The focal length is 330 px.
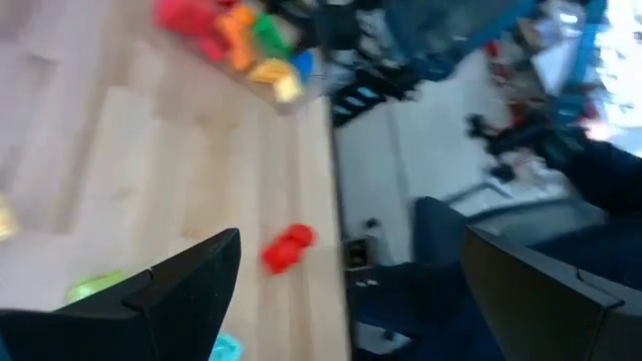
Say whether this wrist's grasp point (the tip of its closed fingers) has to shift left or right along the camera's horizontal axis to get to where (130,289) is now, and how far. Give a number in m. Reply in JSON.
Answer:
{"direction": "left", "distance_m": 0.049}

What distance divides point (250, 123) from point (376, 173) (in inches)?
73.18

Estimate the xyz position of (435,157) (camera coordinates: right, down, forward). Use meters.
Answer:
(1.050, -0.240, 3.041)

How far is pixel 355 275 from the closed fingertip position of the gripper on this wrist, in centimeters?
35.4

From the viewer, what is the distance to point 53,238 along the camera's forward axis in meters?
0.247

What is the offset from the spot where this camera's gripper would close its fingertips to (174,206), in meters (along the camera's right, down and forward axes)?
(-0.159, 0.003, 0.213)

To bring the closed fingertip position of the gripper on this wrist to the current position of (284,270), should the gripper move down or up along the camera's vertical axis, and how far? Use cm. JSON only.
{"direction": "down", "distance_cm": 8.0}

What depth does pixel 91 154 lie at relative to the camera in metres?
0.286

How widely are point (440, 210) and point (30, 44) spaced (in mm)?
1450

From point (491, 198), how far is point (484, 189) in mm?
197

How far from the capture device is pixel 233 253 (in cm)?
10.0

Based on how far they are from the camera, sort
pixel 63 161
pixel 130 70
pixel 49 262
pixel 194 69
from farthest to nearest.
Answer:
pixel 194 69 > pixel 130 70 > pixel 63 161 > pixel 49 262

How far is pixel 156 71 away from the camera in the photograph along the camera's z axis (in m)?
0.362

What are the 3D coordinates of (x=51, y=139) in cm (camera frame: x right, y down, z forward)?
(-22.7, -3.6, 26.8)

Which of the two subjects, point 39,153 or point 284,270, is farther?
point 284,270

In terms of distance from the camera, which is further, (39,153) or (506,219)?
(506,219)

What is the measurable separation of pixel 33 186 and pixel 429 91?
12.165ft

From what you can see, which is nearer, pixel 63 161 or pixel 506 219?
pixel 63 161

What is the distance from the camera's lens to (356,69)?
0.706 m

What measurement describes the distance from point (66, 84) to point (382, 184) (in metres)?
2.053

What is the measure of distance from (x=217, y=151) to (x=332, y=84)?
296mm

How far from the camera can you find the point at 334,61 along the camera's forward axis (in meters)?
0.591

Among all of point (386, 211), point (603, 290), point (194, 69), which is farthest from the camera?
point (386, 211)

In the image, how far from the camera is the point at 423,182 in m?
2.687

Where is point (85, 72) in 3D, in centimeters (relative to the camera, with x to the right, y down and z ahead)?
(-22.6, -10.6, 30.6)

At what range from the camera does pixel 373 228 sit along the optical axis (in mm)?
1982

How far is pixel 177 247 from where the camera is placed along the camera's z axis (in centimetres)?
31.1
